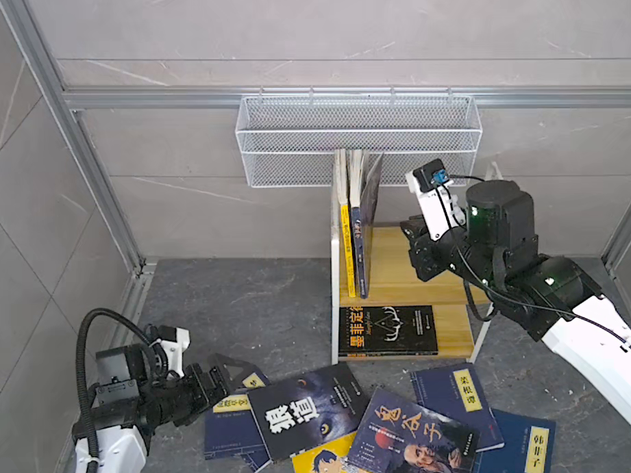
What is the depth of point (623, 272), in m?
1.27
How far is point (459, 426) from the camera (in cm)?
92.0
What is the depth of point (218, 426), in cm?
93.4
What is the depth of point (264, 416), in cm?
92.1
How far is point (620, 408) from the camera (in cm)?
49.2
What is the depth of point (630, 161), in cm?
107.7
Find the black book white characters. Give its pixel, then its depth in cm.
(294, 417), 92.7 cm
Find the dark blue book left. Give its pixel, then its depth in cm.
(232, 428), 93.2 cm
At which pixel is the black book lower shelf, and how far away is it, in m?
(390, 330), 1.038 m
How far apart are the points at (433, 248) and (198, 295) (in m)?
0.70
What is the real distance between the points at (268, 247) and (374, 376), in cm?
44.8
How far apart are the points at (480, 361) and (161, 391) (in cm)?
63.4
